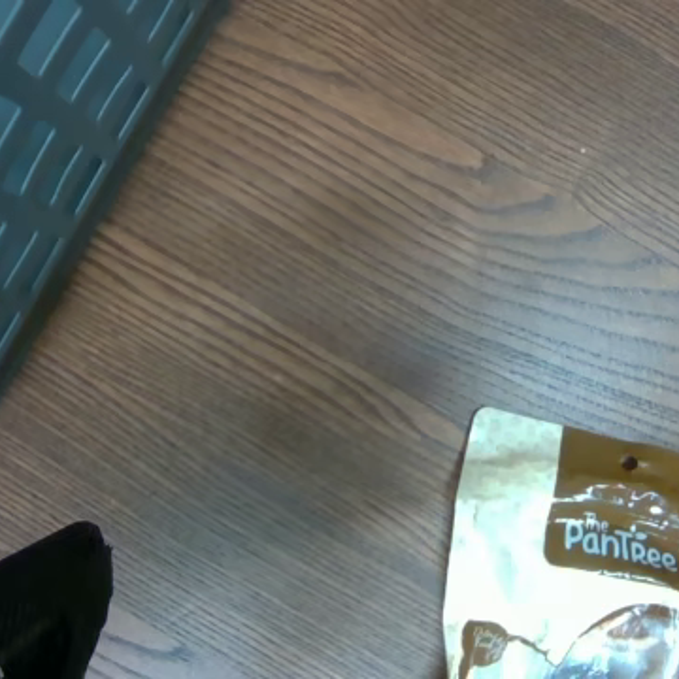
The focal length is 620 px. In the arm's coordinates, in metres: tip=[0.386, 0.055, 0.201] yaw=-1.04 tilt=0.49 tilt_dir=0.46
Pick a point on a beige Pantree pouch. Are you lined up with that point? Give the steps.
Beige Pantree pouch: pixel (612, 529)
Where the gripper would land: (401, 423)
Error right in the picture ≈ 0.097 m
Error up in the picture ≈ -0.046 m
Picture right, in the arm's axes = (cos(yaw), sin(yaw)) = (cos(-1.04), sin(-1.04)) = (0.506, -0.862)
Picture up, in the arm's axes = (-sin(yaw), cos(yaw)) = (0.862, 0.506)
Move = error right × picture right + error up × picture up = 0.097 × (0.506, -0.862) + (-0.046) × (0.862, 0.506) = (0.009, -0.107) m
Goal = tip + move = (0.386, 0.055) + (0.009, -0.107) = (0.395, -0.052) m
Distance to move = √(0.009² + (-0.107)²) = 0.107 m
Lined up (within 0.02 m)? 0.107 ≥ 0.02, so no
